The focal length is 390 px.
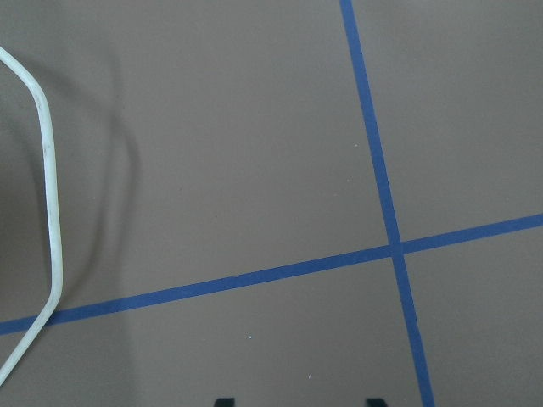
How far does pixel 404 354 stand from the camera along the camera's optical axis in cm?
32.4

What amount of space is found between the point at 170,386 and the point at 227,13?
310 millimetres

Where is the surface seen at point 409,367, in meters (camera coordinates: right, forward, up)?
(0.114, 0.324, -0.134)

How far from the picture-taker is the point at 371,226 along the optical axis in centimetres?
32.8

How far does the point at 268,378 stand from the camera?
319 millimetres

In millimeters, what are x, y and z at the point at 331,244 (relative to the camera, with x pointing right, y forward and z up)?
(49, 326, -33)

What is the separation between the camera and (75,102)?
32.1 cm

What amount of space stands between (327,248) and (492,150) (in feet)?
0.54

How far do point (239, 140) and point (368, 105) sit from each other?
113 mm

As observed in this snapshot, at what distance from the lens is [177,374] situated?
1.035 feet

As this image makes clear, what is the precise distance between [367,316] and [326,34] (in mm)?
239

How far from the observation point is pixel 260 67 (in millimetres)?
329

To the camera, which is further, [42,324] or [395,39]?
[395,39]

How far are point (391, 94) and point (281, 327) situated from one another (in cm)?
21.5

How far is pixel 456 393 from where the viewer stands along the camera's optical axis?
0.33 metres

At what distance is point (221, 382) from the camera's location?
317 mm

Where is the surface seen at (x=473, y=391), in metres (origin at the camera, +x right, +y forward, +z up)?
(0.167, 0.325, -0.155)

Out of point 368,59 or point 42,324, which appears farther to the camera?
point 368,59

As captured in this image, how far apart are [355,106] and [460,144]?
0.313 ft

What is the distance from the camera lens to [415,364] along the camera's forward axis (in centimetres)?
32.4
